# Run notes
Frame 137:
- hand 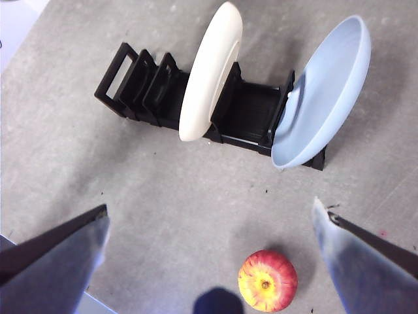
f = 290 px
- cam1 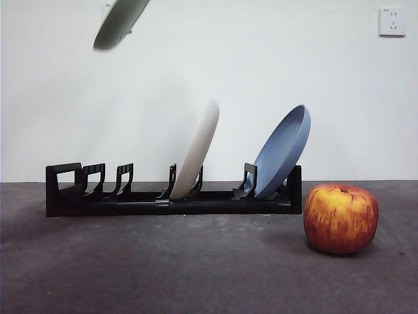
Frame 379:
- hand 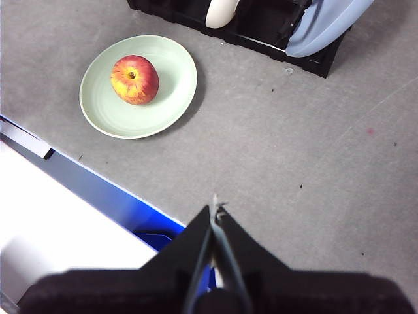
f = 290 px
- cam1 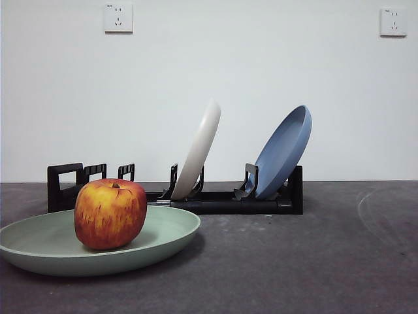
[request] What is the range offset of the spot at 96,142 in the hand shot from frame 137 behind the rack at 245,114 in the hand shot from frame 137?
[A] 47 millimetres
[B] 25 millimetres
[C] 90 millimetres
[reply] C
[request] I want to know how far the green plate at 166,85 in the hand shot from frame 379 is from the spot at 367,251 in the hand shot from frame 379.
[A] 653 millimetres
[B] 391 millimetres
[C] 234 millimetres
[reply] B
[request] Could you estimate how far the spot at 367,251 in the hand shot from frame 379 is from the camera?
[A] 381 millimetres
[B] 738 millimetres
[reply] A
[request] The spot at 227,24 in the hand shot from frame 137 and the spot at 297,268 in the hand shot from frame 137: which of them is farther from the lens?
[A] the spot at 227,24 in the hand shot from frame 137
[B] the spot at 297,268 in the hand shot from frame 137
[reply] B
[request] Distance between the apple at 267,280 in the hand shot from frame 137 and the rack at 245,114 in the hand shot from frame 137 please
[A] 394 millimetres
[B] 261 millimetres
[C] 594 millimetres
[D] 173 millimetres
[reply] B
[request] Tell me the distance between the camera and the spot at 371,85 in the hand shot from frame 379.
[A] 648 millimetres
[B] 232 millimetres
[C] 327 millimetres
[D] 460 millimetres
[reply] D
